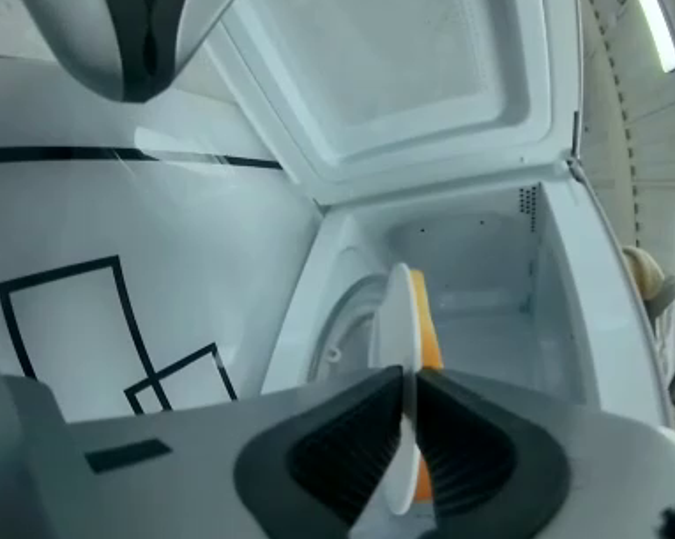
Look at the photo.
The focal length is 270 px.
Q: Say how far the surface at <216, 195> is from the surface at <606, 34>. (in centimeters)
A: Approx. 386.0 cm
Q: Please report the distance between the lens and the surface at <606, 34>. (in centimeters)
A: Approx. 120.7 cm
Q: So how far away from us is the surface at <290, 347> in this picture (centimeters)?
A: Approx. 20.4 cm
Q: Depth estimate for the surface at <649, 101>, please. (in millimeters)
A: Approx. 1039 mm
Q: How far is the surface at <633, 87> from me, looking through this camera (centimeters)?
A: Approx. 117.6 cm
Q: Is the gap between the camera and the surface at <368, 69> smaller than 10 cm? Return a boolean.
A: False
